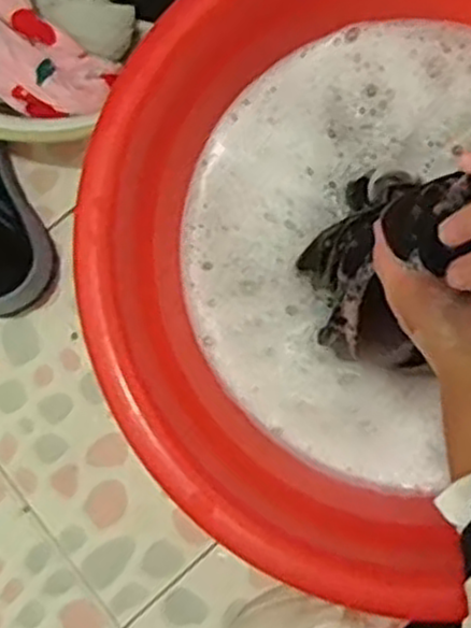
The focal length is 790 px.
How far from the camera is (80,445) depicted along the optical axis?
0.712m

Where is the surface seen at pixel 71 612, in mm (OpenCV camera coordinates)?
(-130, 236, 706)

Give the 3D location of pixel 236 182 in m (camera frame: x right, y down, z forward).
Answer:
(0.001, -0.106, 0.625)

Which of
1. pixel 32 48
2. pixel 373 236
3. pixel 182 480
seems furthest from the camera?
pixel 32 48

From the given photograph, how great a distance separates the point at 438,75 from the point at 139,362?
0.323 meters

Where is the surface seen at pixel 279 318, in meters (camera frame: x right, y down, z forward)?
(0.035, 0.002, 0.623)

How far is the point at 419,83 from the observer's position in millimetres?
611

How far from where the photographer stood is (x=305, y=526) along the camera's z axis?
54.6 cm

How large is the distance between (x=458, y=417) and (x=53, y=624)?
17.66 inches

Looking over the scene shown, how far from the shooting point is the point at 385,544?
1.790ft

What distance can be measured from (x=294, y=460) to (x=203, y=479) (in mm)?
87

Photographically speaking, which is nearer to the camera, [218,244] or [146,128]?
[146,128]

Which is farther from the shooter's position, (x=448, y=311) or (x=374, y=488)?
(x=374, y=488)

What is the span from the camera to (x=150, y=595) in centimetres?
69.8

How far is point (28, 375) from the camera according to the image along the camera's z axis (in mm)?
713

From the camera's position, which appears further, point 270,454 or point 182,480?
point 270,454

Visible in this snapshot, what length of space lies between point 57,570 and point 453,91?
0.508 meters

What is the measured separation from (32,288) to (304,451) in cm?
26.8

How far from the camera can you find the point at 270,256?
62.3cm

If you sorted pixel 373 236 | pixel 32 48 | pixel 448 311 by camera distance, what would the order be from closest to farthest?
pixel 448 311 → pixel 373 236 → pixel 32 48

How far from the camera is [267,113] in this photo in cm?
62.6

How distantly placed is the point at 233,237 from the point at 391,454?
20.5 centimetres

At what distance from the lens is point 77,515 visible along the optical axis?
0.703m
